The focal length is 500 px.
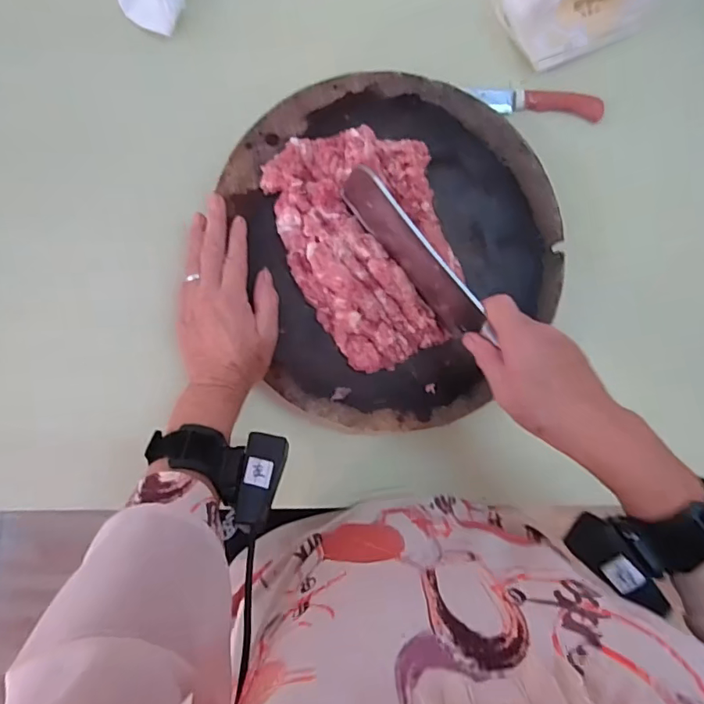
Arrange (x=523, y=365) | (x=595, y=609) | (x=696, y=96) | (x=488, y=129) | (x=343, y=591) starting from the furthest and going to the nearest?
(x=696, y=96), (x=488, y=129), (x=523, y=365), (x=343, y=591), (x=595, y=609)

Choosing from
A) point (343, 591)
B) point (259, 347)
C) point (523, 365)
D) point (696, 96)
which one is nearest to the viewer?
point (343, 591)

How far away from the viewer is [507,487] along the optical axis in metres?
0.530

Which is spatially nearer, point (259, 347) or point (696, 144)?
point (259, 347)

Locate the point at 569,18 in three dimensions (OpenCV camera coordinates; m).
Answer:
(0.222, -0.341, 0.491)

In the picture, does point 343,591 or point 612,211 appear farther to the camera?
point 612,211

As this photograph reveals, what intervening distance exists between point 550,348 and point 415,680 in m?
0.217

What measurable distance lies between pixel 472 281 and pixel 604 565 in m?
0.249

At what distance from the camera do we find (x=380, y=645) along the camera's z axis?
0.252 metres

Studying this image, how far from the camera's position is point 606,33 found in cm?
50.5

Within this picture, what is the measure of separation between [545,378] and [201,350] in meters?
0.266

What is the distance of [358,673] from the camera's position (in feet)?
0.766

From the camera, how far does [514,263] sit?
1.572 ft

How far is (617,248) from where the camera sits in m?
0.538

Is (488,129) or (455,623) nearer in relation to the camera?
(455,623)

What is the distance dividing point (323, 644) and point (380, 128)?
0.409 m

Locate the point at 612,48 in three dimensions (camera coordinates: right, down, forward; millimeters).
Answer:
(274, -320, 511)

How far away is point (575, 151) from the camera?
531mm

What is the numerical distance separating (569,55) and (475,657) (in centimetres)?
55.9

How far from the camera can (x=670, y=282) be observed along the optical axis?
53.5 cm

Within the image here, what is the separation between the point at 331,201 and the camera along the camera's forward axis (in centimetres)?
42.5

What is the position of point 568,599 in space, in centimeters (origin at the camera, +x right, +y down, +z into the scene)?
(11.2, 12.8, 26.8)

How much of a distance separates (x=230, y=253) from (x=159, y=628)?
0.272m
